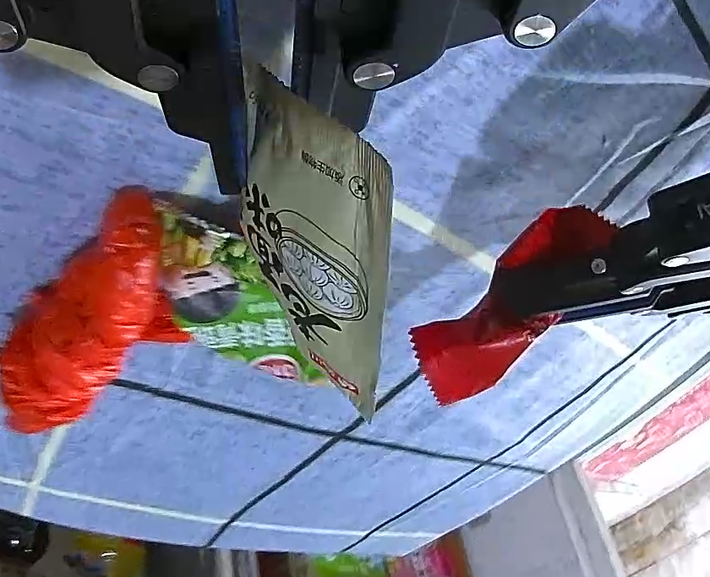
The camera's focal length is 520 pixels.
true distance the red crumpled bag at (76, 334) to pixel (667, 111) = 11 inches
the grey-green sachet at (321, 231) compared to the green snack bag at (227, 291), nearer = The grey-green sachet
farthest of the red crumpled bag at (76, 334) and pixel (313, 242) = The red crumpled bag at (76, 334)
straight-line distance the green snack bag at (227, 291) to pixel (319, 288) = 2 inches
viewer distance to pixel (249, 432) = 12 inches
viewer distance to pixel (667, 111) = 8 inches
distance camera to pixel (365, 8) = 3 inches
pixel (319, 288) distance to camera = 4 inches
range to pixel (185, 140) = 7 inches
